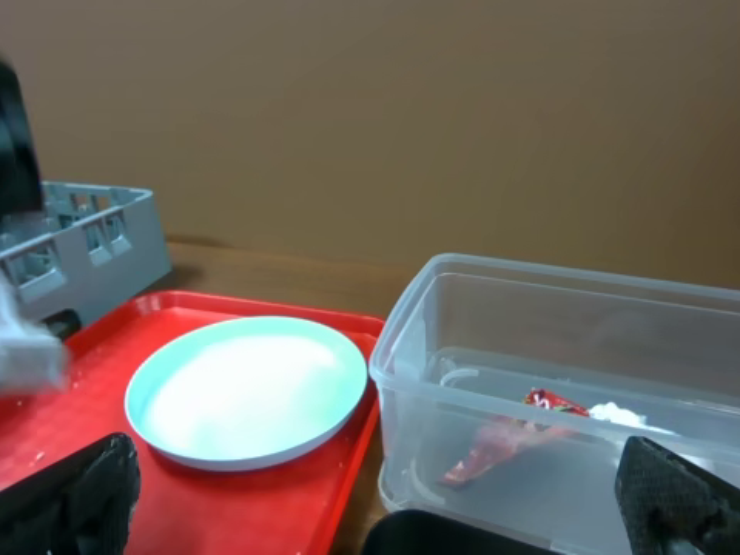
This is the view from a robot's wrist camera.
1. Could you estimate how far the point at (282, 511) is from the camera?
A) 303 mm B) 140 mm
A) 303 mm
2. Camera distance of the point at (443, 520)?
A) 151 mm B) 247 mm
B) 247 mm
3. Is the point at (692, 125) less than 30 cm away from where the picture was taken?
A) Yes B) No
B) No
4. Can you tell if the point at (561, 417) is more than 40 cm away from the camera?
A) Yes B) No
B) No
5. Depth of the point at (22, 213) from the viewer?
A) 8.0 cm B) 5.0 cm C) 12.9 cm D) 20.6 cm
D) 20.6 cm
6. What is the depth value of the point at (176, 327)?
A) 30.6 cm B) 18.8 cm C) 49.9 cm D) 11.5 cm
C) 49.9 cm
